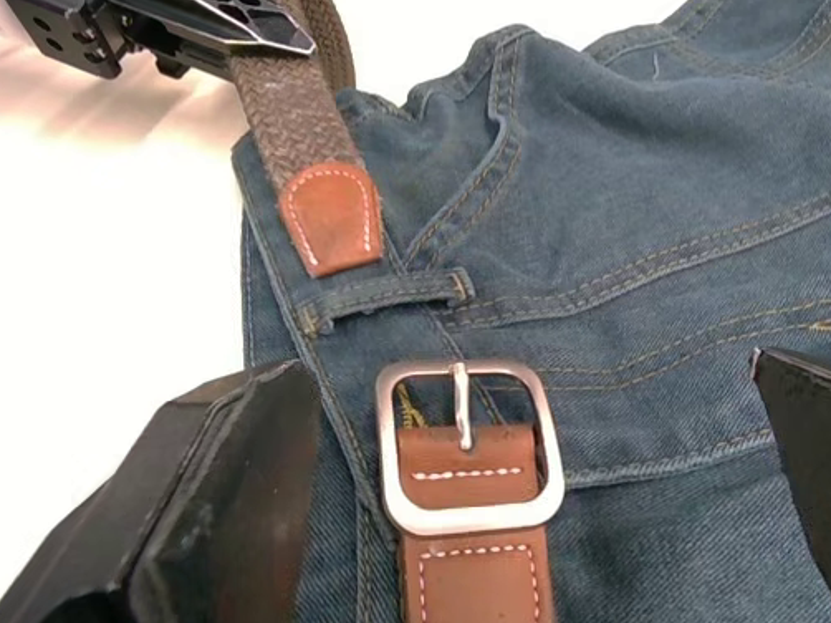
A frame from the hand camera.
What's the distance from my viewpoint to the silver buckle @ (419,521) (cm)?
~12.8cm
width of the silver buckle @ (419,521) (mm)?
~38mm
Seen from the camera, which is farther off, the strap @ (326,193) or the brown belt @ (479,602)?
The strap
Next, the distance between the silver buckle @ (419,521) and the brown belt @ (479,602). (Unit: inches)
~0.7in
